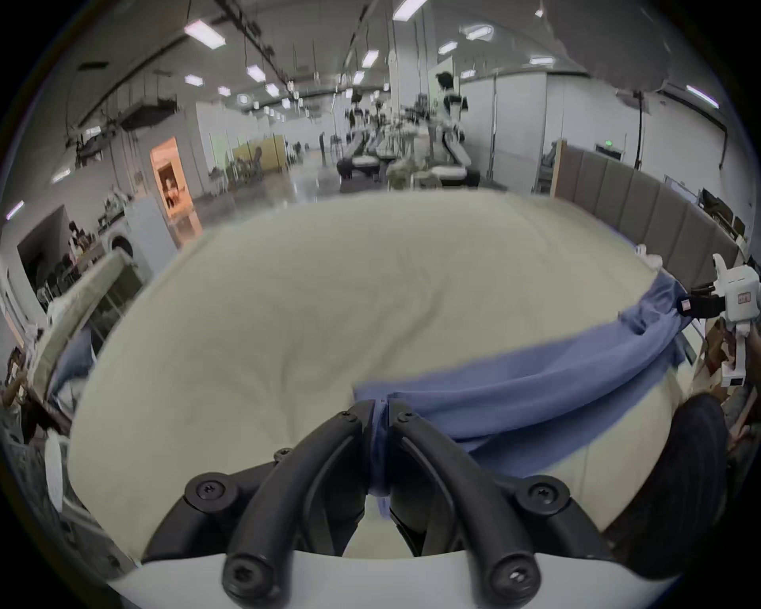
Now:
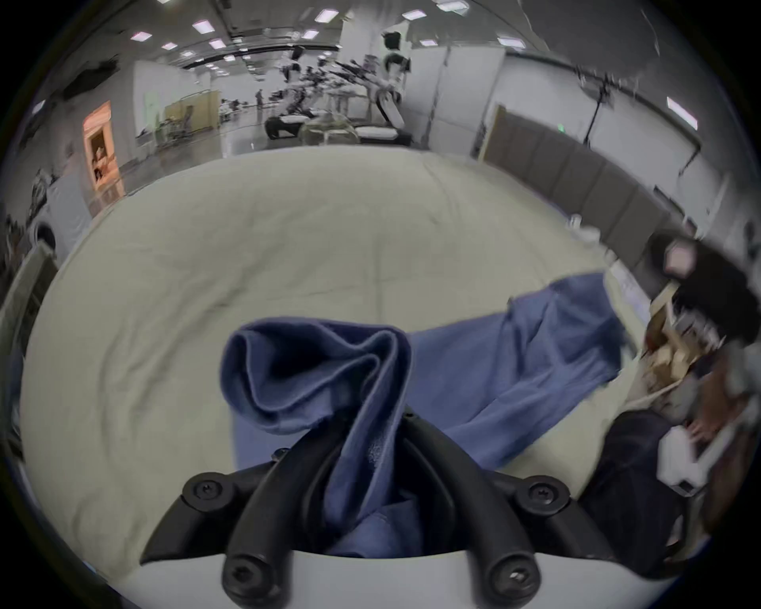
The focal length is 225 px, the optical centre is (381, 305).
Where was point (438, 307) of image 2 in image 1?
[568, 326]
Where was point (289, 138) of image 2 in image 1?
[363, 179]
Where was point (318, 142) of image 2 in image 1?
[403, 187]
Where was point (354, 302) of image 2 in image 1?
[521, 324]
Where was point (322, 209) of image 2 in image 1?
[465, 253]
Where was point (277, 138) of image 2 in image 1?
[349, 178]
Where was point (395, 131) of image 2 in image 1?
[464, 169]
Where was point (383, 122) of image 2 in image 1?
[451, 162]
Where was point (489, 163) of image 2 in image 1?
[561, 199]
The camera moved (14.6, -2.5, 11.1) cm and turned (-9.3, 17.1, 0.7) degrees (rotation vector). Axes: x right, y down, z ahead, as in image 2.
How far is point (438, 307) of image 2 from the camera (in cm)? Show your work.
Same point in image 1: (568, 326)
Lens distortion: too large to triangulate
Depth: about 26.1 cm
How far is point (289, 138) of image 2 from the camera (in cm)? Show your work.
Same point in image 1: (363, 179)
Lens distortion: too large to triangulate
Depth: about 264.7 cm
